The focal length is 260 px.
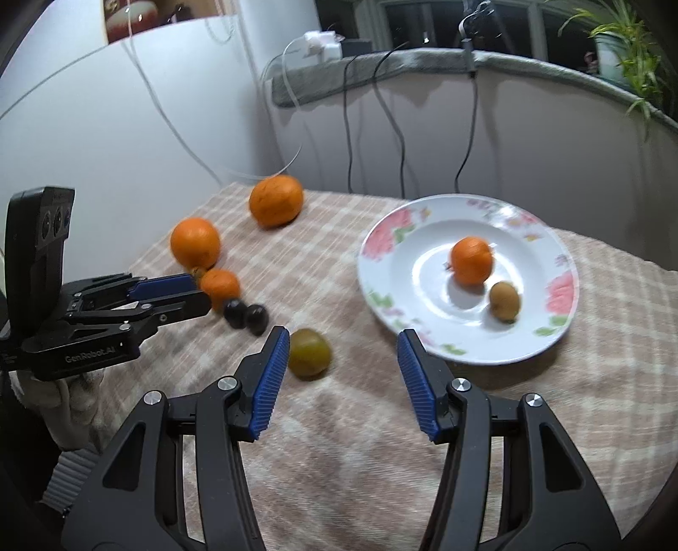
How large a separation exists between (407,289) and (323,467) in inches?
5.48

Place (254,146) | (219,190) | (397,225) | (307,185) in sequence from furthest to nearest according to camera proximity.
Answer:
(307,185)
(254,146)
(219,190)
(397,225)

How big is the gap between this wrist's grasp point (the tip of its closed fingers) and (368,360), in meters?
0.051

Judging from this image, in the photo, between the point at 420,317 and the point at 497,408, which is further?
the point at 420,317

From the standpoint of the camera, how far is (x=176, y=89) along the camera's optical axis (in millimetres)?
320

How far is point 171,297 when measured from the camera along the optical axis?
0.472 feet

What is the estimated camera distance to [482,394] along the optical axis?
67 millimetres

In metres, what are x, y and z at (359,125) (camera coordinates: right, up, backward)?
(0.035, 0.273, -0.447)

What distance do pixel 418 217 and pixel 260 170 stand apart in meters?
0.460

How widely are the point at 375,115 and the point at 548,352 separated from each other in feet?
1.475

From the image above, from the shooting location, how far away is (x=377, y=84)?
1.210ft

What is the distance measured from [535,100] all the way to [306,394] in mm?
469

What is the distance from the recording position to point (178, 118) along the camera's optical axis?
0.350m

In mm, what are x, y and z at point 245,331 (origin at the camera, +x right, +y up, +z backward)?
(-81, -54, -206)

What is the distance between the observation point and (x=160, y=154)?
34.8 cm

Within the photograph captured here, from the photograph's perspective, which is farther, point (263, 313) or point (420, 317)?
point (263, 313)

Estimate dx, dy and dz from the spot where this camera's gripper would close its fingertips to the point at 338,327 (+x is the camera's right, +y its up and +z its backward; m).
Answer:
(-0.003, -0.009, -0.066)

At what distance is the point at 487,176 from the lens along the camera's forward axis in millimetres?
384

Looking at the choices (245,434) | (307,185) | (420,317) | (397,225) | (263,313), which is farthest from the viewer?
(307,185)

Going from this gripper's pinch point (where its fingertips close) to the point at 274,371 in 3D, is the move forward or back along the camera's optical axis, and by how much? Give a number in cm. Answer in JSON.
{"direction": "back", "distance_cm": 3.7}

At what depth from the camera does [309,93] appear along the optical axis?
0.432 m

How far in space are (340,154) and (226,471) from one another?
0.554 m

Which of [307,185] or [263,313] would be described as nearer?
[263,313]

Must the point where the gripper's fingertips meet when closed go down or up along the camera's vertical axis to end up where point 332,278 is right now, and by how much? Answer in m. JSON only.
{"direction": "up", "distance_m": 0.027}

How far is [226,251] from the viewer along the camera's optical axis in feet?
0.995

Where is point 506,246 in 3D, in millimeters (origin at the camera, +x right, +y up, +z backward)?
(149, 19, -200)

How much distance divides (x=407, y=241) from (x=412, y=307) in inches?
2.73
